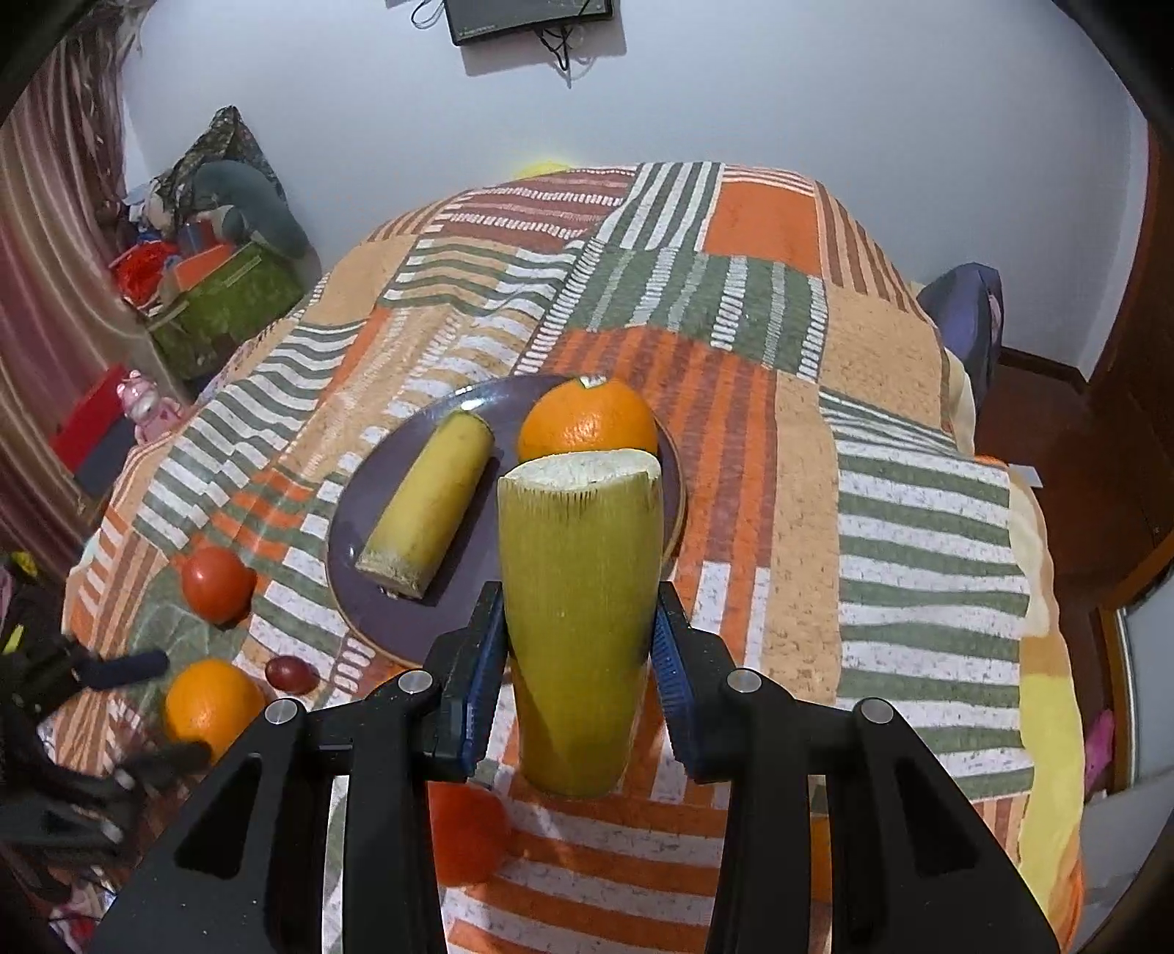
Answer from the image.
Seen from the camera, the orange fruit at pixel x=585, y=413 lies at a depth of twenty centimetres.
